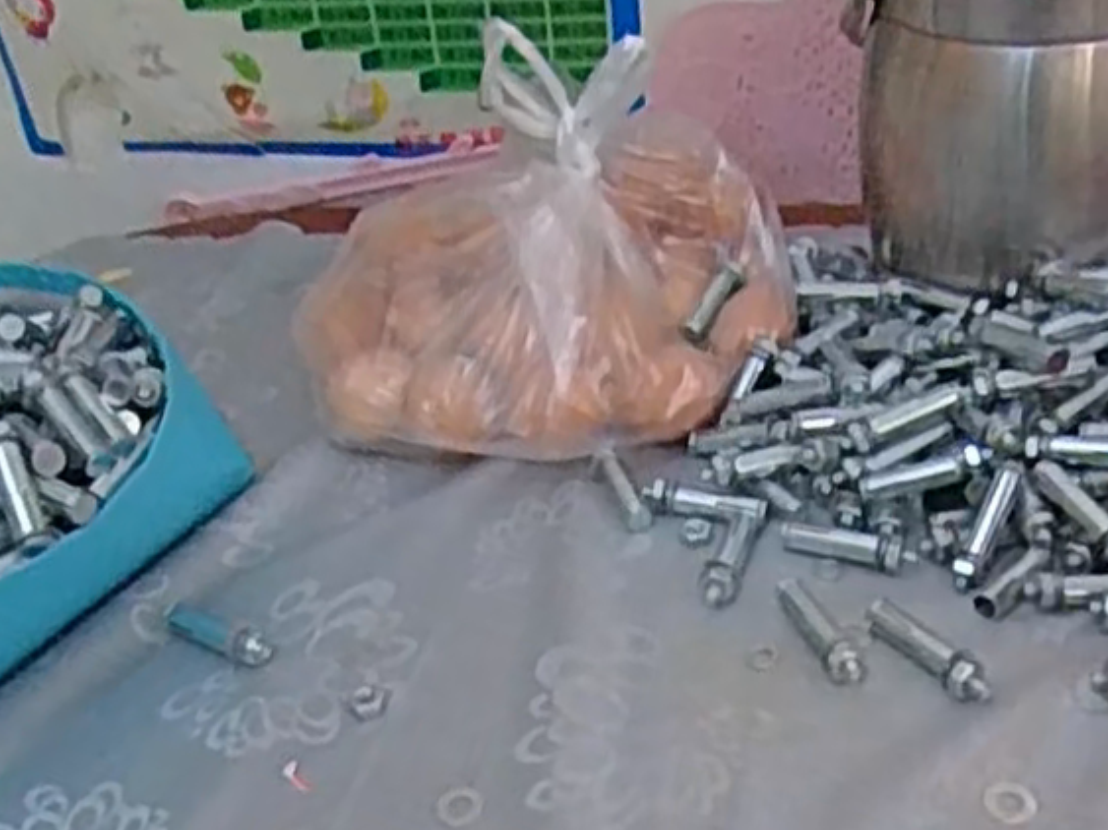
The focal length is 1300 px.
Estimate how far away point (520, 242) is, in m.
0.541
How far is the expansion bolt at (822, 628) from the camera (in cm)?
49.6
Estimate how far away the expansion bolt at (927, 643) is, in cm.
47.8
